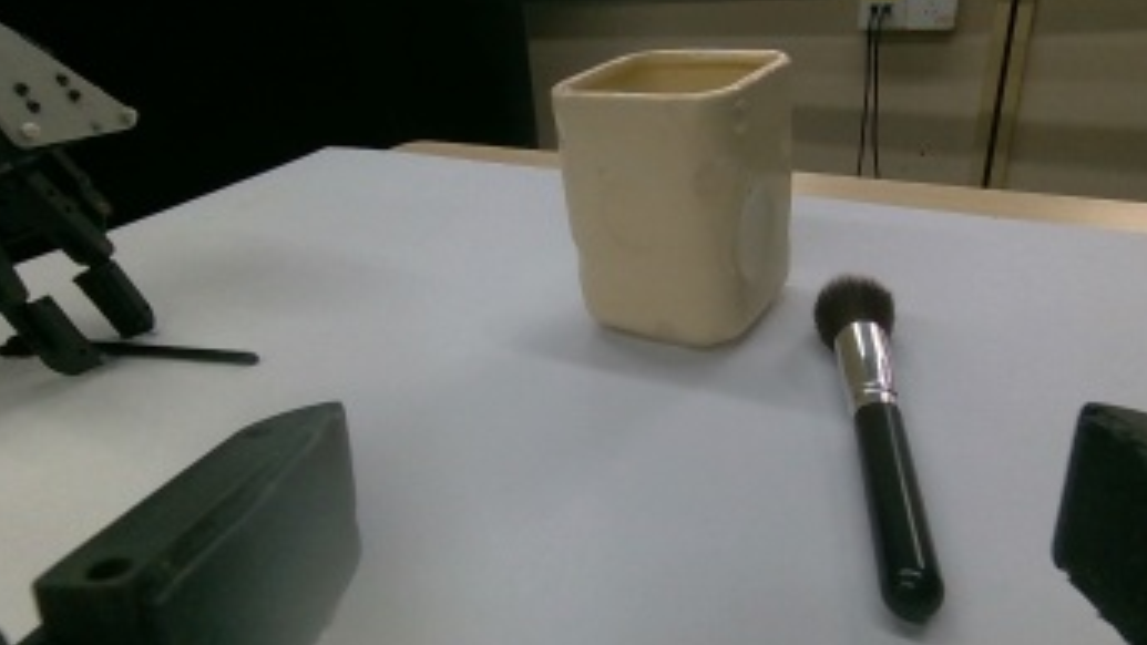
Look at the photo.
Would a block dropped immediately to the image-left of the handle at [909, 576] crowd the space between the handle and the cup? Yes
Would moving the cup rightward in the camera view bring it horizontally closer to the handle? Yes
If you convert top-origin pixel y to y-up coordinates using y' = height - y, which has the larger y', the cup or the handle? The cup
